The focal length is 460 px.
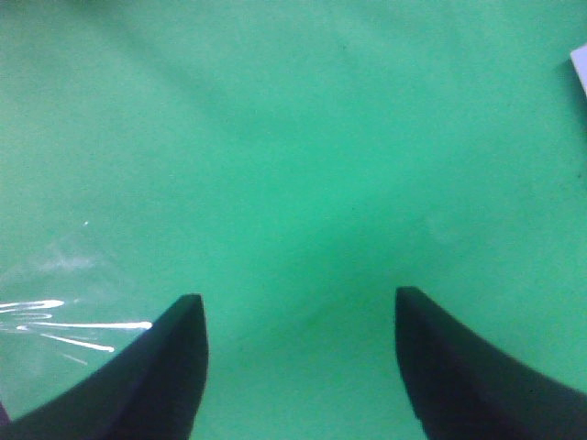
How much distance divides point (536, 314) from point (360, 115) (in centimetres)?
13.9

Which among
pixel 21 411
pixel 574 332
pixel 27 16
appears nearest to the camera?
pixel 21 411

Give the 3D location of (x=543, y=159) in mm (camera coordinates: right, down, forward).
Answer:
(127, -22, 235)

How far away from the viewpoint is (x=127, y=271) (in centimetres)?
21.0

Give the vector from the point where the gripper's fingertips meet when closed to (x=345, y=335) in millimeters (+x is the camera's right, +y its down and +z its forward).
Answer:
(25, 34, 106)

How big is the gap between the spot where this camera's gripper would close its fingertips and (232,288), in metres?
0.101

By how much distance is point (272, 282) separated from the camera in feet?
0.720

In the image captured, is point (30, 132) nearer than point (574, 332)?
Yes

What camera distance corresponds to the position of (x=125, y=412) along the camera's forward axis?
0.235 feet

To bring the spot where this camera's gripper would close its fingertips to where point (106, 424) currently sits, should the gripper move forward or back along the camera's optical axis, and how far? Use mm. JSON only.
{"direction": "back", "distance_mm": 57}

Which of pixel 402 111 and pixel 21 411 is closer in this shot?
pixel 21 411

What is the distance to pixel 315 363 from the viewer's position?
8.90 inches

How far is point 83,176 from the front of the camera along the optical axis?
0.666 feet

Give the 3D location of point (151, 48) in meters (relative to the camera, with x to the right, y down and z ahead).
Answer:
(-0.062, -0.068, 0.202)

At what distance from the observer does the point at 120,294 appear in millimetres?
211

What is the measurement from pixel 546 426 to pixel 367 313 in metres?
0.165

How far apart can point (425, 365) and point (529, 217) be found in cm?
16.7

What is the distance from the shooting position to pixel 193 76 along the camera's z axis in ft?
0.673

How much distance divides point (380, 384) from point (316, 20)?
0.179 m

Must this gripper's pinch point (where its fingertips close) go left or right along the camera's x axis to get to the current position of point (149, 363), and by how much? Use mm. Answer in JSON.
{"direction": "left", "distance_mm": 27}

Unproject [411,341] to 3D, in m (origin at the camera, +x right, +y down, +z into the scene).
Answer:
(0.027, 0.032, 0.107)

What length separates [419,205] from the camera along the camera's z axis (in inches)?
8.93

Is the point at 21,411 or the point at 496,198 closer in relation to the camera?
the point at 21,411

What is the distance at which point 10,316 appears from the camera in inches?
8.15

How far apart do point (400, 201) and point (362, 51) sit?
7.3 centimetres

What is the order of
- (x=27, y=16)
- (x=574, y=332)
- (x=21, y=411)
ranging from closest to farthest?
(x=21, y=411) → (x=27, y=16) → (x=574, y=332)

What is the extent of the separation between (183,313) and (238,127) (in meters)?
0.117
